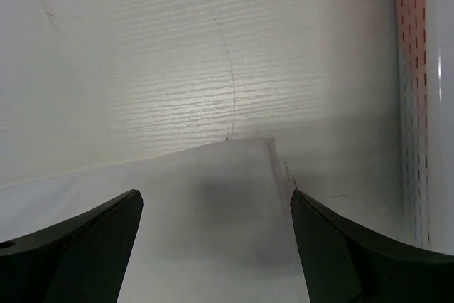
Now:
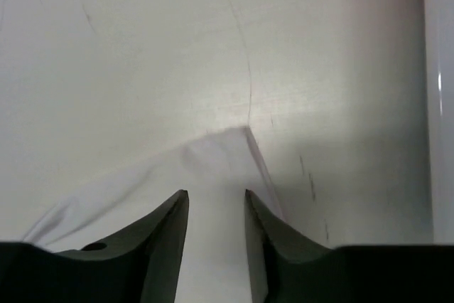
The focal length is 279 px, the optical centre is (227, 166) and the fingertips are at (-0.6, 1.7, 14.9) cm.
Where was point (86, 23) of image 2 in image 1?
[45, 21]
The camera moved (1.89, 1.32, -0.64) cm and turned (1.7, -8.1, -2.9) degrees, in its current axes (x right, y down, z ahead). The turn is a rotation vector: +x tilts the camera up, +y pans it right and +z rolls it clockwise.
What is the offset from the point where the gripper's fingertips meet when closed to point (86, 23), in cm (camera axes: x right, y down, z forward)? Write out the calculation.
Same point in image 1: (45, 21)
Lens distortion: small
With the camera's turn undone = (45, 21) rotated by (-1.7, 8.1, 2.9) degrees = (105, 34)
Disparity in x = 105 - 86 = 19 px
Pixels from centre = 105 - 227 = -122 px
Depth = (focal length * move right - pixels from centre * move ahead) / disparity = (279 * 1.89 - (-122) * (-0.64)) / 19 = (527.31 - 78.08) / 19 = 449.23 / 19 = 23.6 cm
Right of the camera ~ -12.1 cm
Down from the camera ~ -12.3 cm
Offset = (right, down, depth) - fingertips = (-12.1, -12.3, 23.6) - (-0.6, 1.7, 14.9) = (-11.5, -14.0, 8.7) cm
Would the fingertips close on that exact spot? no
